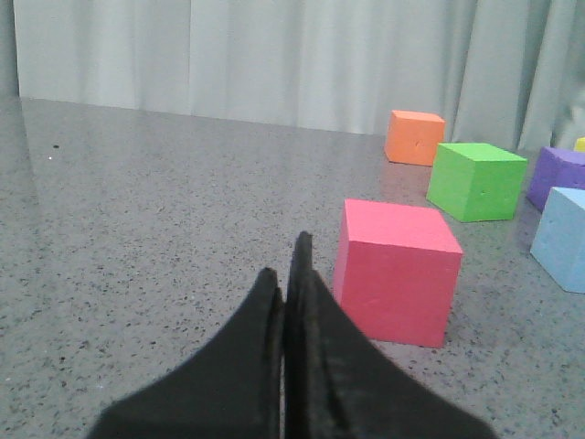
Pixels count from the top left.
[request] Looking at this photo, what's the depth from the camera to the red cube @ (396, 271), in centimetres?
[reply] Roughly 24.0 cm.
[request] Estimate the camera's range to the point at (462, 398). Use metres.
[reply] The depth is 0.220 m.
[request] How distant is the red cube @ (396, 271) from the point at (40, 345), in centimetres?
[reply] approx 18.6 cm
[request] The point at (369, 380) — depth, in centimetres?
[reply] Depth: 6.5 cm.
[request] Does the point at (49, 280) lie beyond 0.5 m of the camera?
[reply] no
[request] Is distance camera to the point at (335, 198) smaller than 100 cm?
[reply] yes
